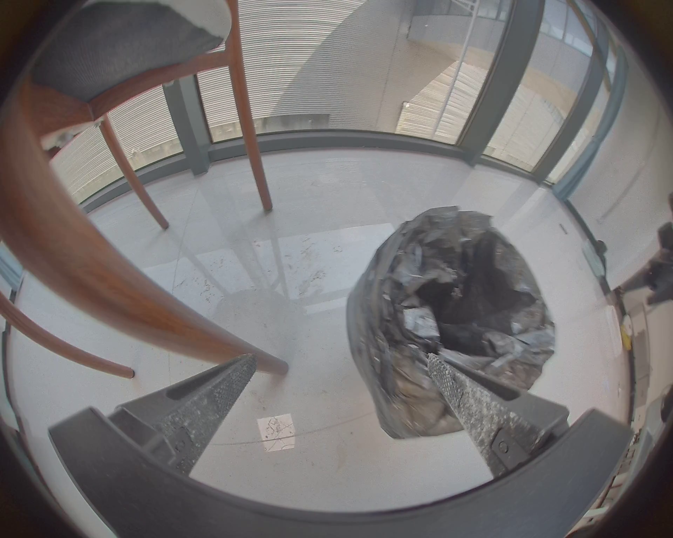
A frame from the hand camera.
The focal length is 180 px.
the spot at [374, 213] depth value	53.6 centimeters
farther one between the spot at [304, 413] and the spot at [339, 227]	the spot at [339, 227]
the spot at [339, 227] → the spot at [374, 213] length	12.8 centimeters
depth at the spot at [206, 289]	36.1 centimeters
